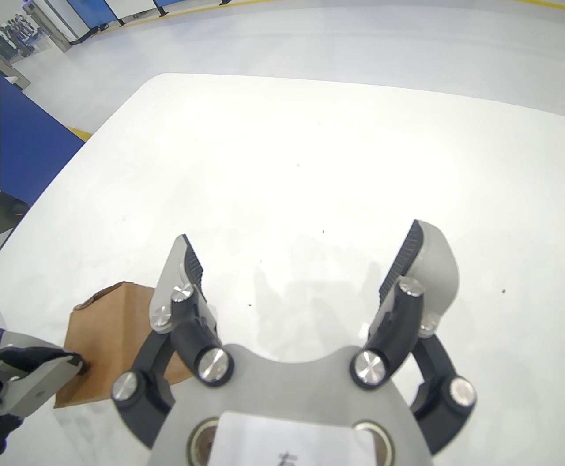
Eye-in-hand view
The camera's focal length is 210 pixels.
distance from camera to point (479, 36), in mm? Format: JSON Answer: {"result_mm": 1306}
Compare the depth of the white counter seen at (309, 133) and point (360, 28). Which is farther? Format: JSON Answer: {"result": "point (360, 28)"}
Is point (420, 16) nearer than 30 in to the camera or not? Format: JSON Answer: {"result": false}
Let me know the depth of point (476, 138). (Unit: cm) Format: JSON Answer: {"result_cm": 25}
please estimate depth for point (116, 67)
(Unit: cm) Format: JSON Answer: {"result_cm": 262}
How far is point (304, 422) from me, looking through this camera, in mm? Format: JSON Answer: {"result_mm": 46}
